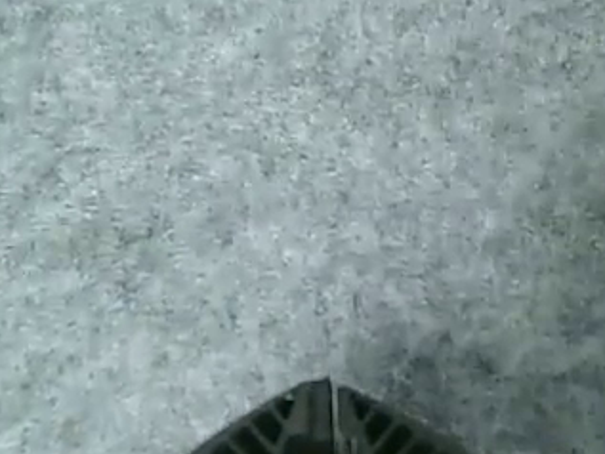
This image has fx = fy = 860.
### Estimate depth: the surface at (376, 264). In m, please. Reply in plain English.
In camera coordinates, the surface at (376, 264) has a depth of 0.166 metres.

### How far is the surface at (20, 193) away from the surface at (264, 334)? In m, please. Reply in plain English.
The distance separating the surface at (20, 193) and the surface at (264, 334) is roughly 0.058 metres.

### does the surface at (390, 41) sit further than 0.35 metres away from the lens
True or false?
false

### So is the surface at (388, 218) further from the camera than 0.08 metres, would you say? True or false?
true

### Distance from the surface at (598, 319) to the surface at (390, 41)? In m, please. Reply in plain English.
The surface at (390, 41) and the surface at (598, 319) are 0.071 metres apart.

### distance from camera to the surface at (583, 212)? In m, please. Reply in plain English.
The estimated depth of the surface at (583, 212) from the camera is 0.164 metres.

